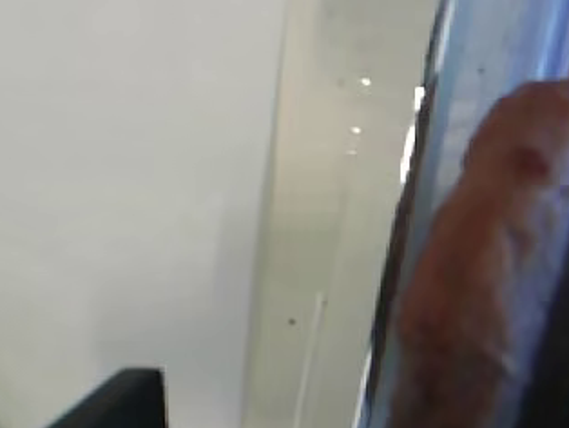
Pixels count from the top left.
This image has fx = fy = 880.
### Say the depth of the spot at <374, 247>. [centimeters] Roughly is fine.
18 centimeters

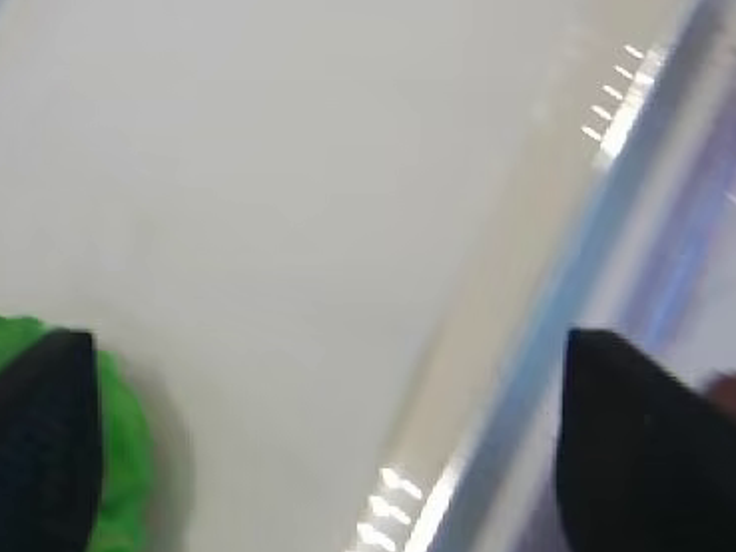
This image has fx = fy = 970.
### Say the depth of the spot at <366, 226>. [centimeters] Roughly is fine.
29 centimeters

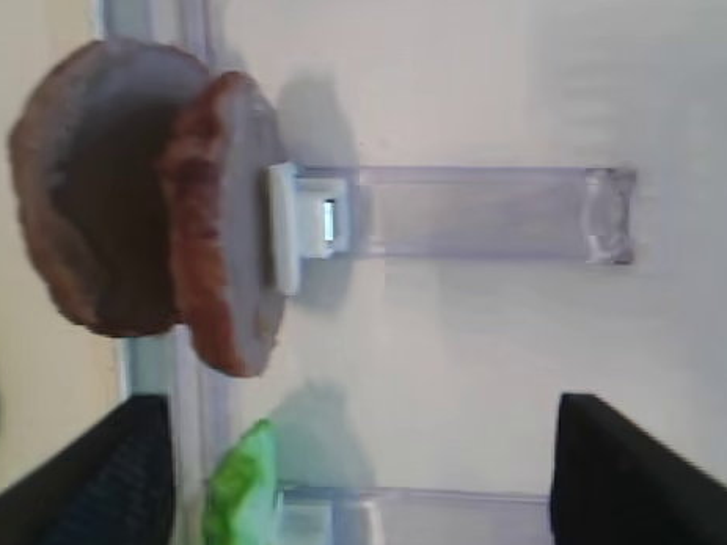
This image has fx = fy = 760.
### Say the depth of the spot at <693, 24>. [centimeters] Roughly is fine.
26 centimeters

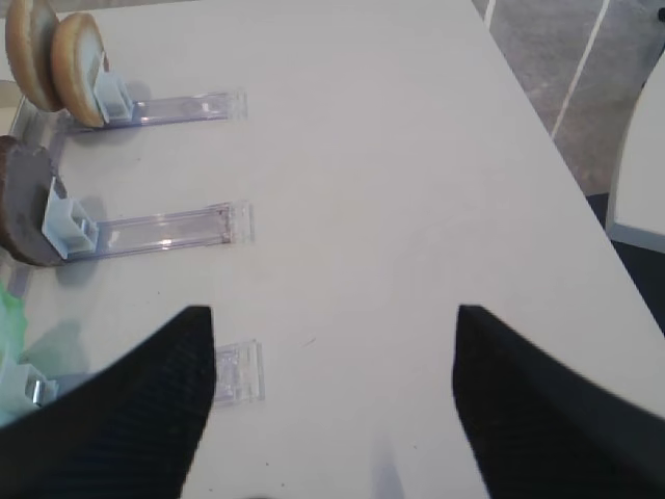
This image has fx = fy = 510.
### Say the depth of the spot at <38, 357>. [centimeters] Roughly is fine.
33 centimeters

